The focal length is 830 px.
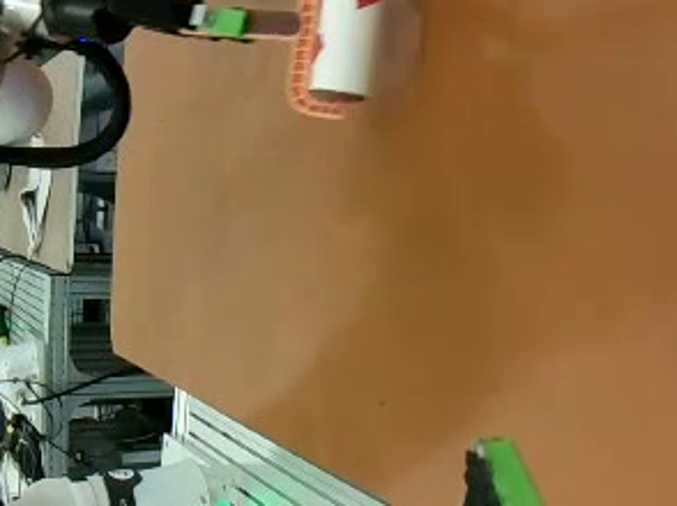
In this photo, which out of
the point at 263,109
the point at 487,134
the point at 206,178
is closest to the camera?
the point at 487,134

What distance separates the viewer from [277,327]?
2.687 feet

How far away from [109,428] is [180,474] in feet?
5.14

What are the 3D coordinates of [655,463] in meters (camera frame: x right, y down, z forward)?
(0.183, 0.118, 0.444)

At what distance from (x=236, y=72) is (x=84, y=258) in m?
1.49

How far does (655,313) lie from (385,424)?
273 millimetres

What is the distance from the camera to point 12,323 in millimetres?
2488

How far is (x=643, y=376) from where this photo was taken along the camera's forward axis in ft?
1.49

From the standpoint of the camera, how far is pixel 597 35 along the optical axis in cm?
48.8

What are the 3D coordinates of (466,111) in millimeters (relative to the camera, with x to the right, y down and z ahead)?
(93, -102, 591)

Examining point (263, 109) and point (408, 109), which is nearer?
point (408, 109)

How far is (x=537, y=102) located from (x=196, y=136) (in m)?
0.55

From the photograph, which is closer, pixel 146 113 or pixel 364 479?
pixel 364 479

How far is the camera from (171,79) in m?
1.08

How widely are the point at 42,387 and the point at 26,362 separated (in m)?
0.12

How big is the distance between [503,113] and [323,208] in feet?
0.77

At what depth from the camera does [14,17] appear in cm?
65.3

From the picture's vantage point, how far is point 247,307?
87.1 centimetres

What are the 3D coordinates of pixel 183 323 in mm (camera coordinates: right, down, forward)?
(-191, 87, 1014)

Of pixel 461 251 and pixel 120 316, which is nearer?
pixel 461 251

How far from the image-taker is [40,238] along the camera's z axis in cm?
218.6

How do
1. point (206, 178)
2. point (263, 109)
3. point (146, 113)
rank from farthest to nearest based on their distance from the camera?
1. point (146, 113)
2. point (206, 178)
3. point (263, 109)

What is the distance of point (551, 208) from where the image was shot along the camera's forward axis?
522 mm
